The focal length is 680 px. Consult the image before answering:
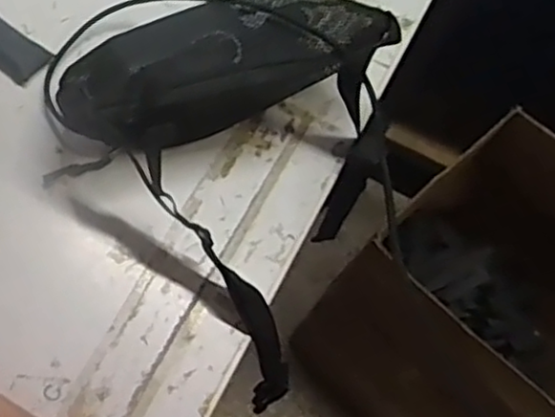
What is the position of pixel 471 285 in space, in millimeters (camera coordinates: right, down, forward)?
(325, 131, 1260)

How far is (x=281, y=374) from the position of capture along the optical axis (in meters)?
0.56

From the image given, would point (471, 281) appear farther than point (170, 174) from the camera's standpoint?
Yes

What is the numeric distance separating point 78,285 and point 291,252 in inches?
7.03

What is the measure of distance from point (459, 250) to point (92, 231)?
0.90 m

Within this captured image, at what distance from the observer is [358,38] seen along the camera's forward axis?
592mm

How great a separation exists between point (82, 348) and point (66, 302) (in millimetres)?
40

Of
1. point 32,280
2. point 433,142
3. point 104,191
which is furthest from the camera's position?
point 433,142

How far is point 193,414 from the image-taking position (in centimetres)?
49.6

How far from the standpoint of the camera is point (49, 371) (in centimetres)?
48.3

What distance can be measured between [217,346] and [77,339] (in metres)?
0.11

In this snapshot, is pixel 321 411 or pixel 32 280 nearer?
pixel 32 280

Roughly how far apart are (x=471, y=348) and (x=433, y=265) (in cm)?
35.0

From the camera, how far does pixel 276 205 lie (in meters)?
0.60

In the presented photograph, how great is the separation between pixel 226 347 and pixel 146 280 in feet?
0.27

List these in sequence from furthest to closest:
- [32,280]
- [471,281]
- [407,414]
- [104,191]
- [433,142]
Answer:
[433,142], [471,281], [407,414], [104,191], [32,280]

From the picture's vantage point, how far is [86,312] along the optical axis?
512 millimetres

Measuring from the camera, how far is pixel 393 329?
104.0 centimetres

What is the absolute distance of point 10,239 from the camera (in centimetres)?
52.5

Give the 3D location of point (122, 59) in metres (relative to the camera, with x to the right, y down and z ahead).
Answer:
(-0.130, -0.125, 0.555)

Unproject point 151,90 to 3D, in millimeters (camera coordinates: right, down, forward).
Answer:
(-101, -95, 537)

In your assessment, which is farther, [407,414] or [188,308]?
[407,414]

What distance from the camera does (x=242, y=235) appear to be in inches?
22.59
